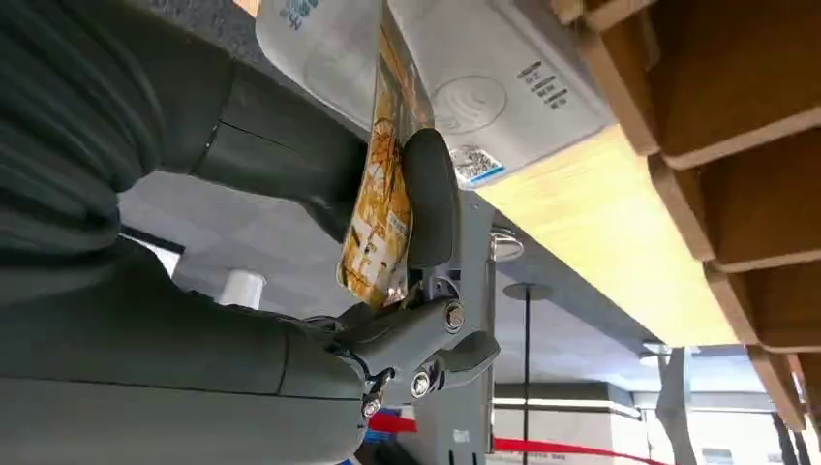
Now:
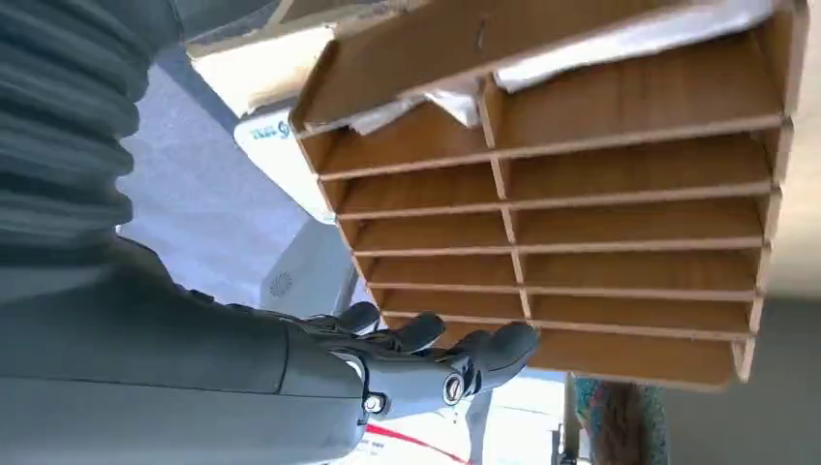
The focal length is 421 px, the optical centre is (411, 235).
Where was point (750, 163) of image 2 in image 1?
out of view
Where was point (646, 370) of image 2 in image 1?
out of view
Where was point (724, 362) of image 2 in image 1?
out of view
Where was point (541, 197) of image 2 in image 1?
out of view
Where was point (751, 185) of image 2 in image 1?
out of view
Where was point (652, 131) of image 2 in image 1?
out of view
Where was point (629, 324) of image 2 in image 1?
out of view
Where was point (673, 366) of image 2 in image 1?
out of view
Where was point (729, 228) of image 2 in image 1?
out of view
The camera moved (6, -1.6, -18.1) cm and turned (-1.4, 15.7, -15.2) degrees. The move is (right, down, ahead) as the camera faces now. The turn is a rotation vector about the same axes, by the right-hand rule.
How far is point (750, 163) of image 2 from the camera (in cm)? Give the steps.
In image 1: out of view, so can't triangulate
Estimated depth ~ 16.0 cm
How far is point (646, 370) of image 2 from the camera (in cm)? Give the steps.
In image 1: out of view, so can't triangulate
Estimated depth ~ 22.6 cm
